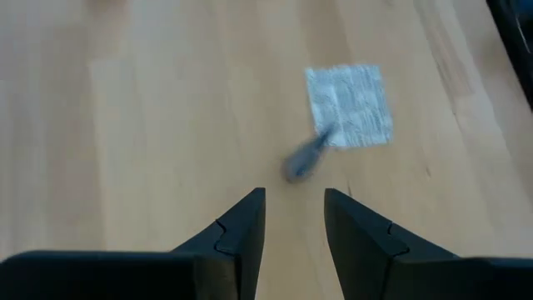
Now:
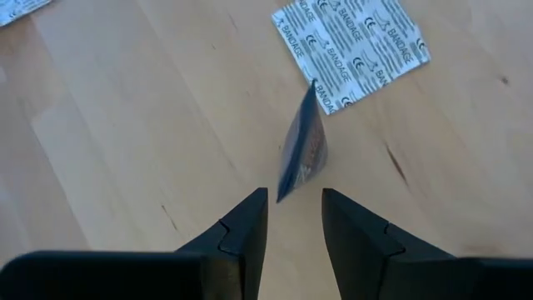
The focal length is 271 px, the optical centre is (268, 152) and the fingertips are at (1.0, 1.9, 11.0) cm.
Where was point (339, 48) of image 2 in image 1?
[340, 110]
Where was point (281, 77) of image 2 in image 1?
[297, 114]
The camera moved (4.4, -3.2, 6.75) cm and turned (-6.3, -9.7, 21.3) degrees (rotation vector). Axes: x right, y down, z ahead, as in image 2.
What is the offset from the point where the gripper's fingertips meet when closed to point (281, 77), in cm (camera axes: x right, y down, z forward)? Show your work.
In image 1: (297, 114)
Lens distortion: small
Corrected for the turn = (297, 114) rotated by (6.3, 9.7, -21.3) degrees = (322, 65)
Disparity in x = 322 - 281 = 41 px
Pixels from centre = 322 - 268 = 54 px
Depth = (focal length × move right - pixels from centre × move ahead) / disparity = (271 × 4.4 - 54 × 6.75) / 41 = (1192.4 - 364.5) / 41 = 827.9 / 41 = 20.2 cm
Right of the camera = (x - centre x) × depth / focal length = (281 - 268) × 20.2 / 271 = 1.0 cm
Down from the camera = (y - centre y) × depth / focal length = (77 - 152) × 20.2 / 271 = -5.6 cm
Offset = (right, down, depth) - fingertips = (1.0, -5.6, 20.2) - (1.0, 1.9, 11.0) = (0.0, -7.5, 9.2) cm
Would closing now pinch that exact spot? no
